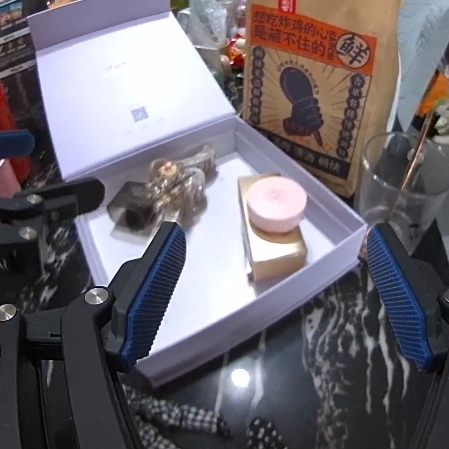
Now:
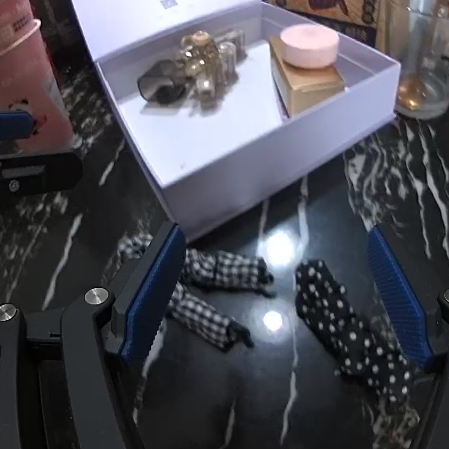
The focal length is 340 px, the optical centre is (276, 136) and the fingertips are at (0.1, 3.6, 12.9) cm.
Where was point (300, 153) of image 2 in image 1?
[260, 319]
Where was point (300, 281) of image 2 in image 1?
[252, 438]
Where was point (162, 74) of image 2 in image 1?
[131, 193]
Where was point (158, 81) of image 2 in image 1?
[127, 202]
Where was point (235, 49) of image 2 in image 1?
[204, 175]
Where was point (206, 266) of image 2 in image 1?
[173, 416]
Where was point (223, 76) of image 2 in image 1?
[192, 204]
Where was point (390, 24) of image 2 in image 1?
[364, 165]
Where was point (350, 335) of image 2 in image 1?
out of view
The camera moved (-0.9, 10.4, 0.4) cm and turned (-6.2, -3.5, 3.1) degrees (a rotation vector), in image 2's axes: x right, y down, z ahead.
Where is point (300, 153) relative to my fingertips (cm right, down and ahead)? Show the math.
Match in image 1: (260, 319)
Lens distortion: too large to triangulate
Estimated depth ~ 25.0 cm
Right of the camera = (x - centre x) * depth / focal length = (300 - 276) * 25.0 / 340 = 1.8 cm
Down from the camera = (y - centre y) * depth / focal length = (153 - 136) * 25.0 / 340 = 1.2 cm
Offset = (right, down, depth) - fingertips = (1.8, 1.2, 25.0) - (0.1, 3.6, 12.9) = (1.7, -2.4, 12.1) cm
Between the fingers? no
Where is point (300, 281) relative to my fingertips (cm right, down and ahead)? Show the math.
Match in image 1: (252, 438)
Lens distortion: too large to triangulate
Estimated depth ~ 17.8 cm
Right of the camera ~ 1.3 cm
Down from the camera ~ 8.1 cm
Offset = (right, down, depth) - fingertips = (1.3, 8.1, 17.8) - (0.1, 3.6, 12.9) = (1.2, 4.5, 4.9) cm
Between the fingers? no
